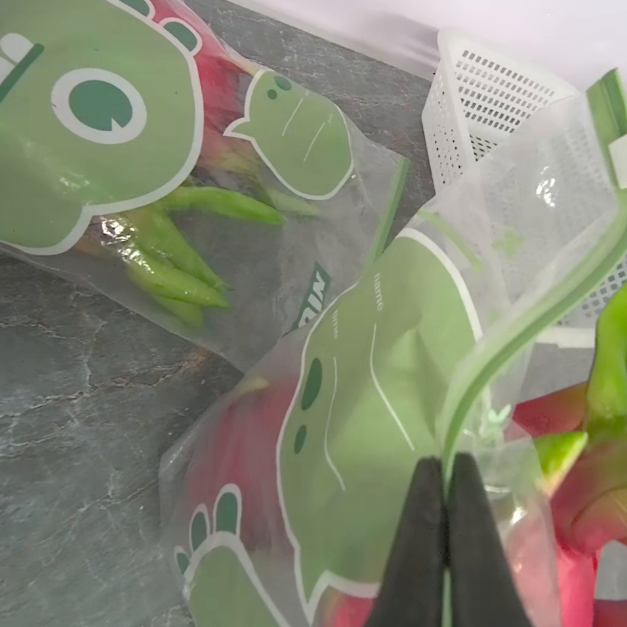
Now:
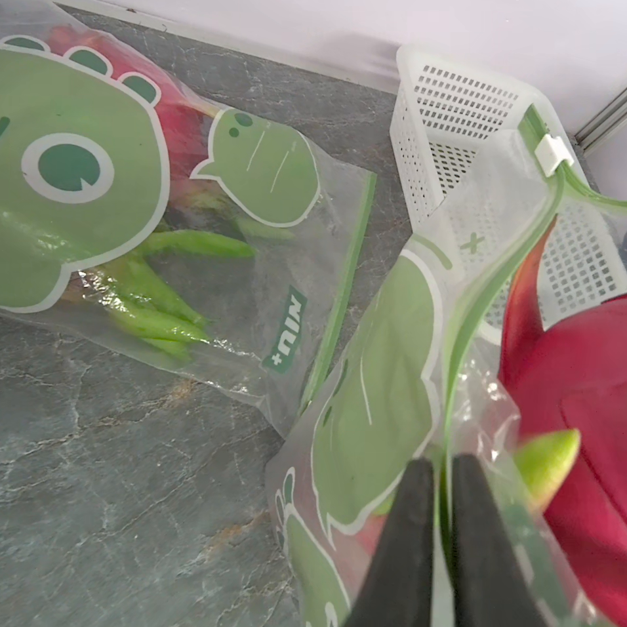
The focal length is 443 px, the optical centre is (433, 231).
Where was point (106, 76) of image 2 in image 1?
[147, 18]
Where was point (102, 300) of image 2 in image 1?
[121, 250]
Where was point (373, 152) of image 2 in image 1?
[404, 135]
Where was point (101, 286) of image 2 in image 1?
[121, 235]
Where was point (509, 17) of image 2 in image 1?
[551, 11]
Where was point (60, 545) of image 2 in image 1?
[61, 508]
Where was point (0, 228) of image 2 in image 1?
[27, 161]
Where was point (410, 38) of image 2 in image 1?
[449, 22]
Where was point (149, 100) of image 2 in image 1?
[189, 48]
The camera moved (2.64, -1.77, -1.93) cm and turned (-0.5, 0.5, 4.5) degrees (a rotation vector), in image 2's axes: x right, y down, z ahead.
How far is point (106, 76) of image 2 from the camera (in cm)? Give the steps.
Match in image 1: (147, 18)
Lens distortion: small, but non-square pixels can throw off triangulation
Estimated depth ≈ 30.9 cm
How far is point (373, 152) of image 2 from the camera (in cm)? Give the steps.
Match in image 1: (404, 135)
Lens distortion: small, but non-square pixels can throw off triangulation
Estimated depth ≈ 56.4 cm
